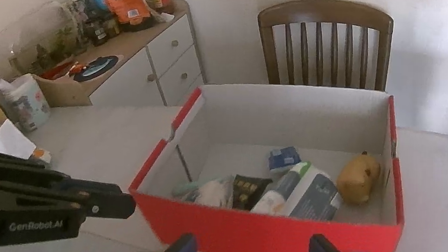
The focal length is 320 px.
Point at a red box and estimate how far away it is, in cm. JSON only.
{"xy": [270, 235], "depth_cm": 30.7}
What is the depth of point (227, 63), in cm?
126.3
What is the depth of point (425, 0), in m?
0.84
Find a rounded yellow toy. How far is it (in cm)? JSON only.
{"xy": [357, 179], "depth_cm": 37.6}
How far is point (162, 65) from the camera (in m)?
1.02
